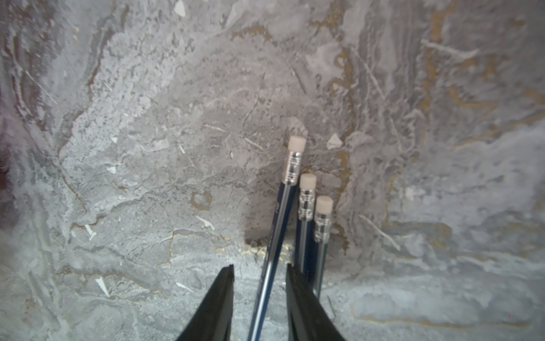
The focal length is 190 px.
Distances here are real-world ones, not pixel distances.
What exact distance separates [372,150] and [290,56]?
49 mm

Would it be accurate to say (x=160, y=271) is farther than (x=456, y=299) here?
Yes

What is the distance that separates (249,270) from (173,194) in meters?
0.06

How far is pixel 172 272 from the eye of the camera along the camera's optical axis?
129mm

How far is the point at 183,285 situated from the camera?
129 mm

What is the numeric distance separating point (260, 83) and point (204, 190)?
59 millimetres

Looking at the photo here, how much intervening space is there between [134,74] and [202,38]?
0.04 metres

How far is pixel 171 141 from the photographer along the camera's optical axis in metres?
0.10

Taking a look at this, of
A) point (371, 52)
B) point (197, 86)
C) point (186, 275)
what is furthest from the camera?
point (186, 275)

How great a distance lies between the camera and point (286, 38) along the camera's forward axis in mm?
76

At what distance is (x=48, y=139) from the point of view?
127mm

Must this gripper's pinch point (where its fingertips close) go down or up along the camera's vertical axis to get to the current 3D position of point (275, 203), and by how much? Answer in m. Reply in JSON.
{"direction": "up", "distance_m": 0.034}

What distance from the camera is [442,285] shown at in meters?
0.08

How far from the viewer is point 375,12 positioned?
6.7 centimetres

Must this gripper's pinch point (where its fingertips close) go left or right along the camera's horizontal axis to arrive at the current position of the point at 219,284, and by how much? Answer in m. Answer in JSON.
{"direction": "left", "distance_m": 0.018}

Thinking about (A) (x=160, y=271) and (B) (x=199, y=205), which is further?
(A) (x=160, y=271)

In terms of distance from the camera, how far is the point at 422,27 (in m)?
0.06

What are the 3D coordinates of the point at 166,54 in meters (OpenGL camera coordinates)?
(-0.045, 0.050, -0.090)

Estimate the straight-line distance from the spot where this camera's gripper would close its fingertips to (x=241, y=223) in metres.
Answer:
0.03

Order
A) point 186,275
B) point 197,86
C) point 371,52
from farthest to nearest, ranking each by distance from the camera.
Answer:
point 186,275 > point 197,86 > point 371,52

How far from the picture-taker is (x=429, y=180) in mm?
76

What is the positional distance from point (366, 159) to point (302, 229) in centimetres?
4.0

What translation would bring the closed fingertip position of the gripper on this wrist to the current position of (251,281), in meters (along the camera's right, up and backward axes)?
(-0.006, -0.011, -0.017)

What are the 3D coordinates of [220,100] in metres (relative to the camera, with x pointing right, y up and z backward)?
(-0.019, 0.030, -0.089)

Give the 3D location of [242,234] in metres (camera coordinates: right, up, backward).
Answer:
(-0.011, -0.034, -0.105)

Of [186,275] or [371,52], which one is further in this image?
[186,275]

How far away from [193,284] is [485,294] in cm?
14.9
